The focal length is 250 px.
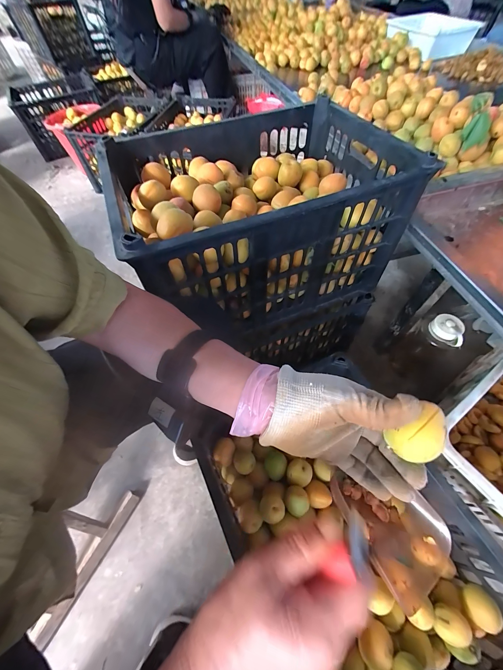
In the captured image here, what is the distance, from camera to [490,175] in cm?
54.8

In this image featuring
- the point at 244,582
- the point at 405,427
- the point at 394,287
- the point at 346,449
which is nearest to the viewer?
the point at 244,582

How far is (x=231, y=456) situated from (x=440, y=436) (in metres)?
0.40

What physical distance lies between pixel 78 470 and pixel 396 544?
490 millimetres

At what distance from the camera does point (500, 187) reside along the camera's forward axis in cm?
55.4

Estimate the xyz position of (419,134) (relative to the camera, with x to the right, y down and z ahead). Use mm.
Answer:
(431, -515, 653)

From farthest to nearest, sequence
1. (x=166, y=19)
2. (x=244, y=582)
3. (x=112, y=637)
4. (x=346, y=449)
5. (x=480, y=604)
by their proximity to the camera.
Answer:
(x=166, y=19), (x=112, y=637), (x=480, y=604), (x=346, y=449), (x=244, y=582)

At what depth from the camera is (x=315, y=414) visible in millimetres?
203

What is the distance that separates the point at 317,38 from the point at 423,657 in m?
1.86

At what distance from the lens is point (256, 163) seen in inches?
21.90

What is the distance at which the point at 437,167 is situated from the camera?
1.295ft

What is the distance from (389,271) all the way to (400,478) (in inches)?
38.45

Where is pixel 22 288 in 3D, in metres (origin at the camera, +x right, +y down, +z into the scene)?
(-0.174, -0.035, 0.194)

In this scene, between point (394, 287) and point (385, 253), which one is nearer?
point (385, 253)

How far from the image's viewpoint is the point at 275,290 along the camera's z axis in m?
0.51

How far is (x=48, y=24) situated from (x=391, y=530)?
10.234 feet

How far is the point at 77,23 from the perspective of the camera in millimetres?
1722

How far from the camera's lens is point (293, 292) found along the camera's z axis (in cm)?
51.7

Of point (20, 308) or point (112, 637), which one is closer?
point (20, 308)

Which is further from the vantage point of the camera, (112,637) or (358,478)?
(112,637)

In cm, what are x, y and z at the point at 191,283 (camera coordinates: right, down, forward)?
(-9.2, -7.9, 38.8)

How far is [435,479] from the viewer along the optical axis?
0.41 metres

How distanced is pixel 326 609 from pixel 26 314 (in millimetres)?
293
